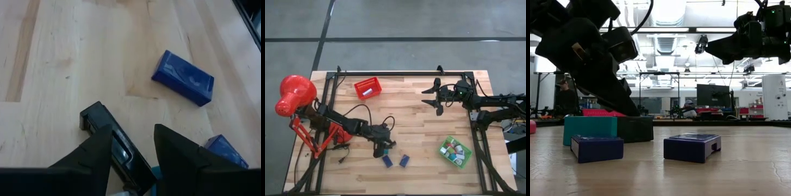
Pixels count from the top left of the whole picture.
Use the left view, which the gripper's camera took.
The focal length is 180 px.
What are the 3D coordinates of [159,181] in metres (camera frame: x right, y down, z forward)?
(0.021, 0.060, 0.126)

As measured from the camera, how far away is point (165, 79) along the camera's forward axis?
0.584 feet

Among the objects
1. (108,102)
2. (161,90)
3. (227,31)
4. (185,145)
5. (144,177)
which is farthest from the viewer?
(227,31)

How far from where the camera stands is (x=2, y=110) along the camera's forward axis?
122 millimetres

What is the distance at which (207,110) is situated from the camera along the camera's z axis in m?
0.192

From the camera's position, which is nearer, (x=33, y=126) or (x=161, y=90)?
(x=33, y=126)

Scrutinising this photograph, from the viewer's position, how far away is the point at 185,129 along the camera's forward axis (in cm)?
17.1

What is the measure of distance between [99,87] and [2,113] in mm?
78

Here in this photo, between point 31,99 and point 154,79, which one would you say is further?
point 154,79

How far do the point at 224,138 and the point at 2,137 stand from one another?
7.08 inches

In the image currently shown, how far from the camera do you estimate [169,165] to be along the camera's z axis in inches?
3.31

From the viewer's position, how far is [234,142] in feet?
0.605

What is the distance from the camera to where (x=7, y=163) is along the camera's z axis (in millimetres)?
109

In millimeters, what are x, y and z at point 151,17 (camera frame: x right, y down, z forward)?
(28, -106, 233)

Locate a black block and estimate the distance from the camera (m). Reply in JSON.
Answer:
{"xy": [116, 146], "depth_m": 0.113}

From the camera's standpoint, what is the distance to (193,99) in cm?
18.5

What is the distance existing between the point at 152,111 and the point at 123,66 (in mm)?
55

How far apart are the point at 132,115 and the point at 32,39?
11.5cm
